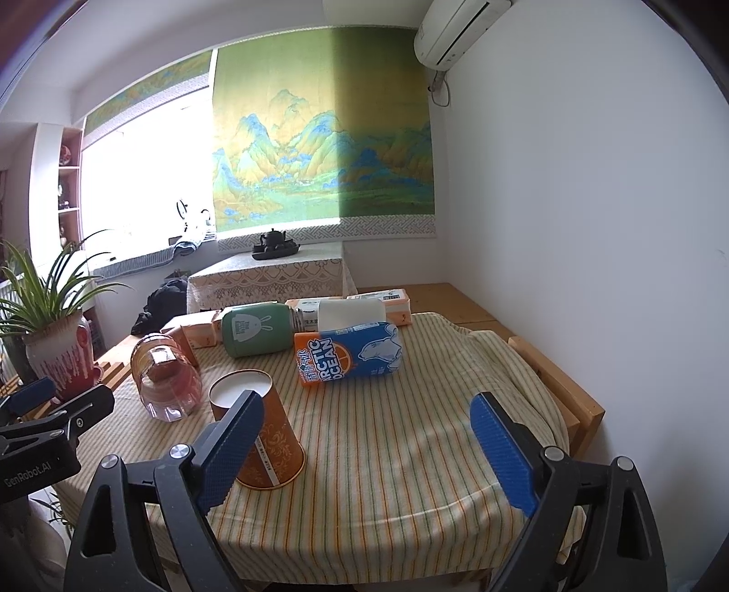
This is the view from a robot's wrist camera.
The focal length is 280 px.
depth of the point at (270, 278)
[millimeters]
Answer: 1104 millimeters, roughly.
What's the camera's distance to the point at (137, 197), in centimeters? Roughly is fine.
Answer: Estimated at 165 centimeters.
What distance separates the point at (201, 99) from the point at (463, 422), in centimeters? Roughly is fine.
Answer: About 257 centimeters, straight-line.
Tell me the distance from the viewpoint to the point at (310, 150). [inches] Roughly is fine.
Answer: That's 60 inches.
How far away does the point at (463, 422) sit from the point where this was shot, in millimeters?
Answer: The camera is 247 millimeters from the point at (463, 422).
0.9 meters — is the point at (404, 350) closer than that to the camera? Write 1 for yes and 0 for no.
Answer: 1
